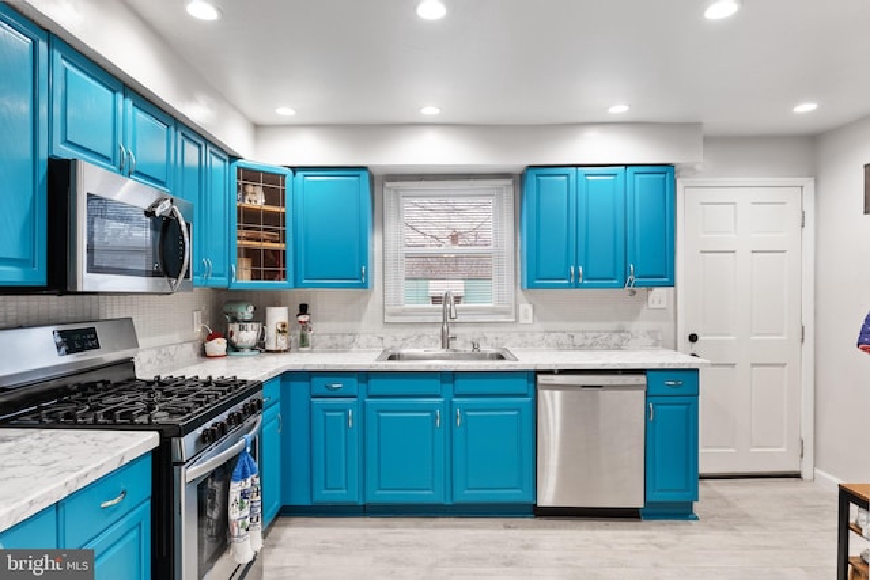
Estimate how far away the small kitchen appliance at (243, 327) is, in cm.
333.2
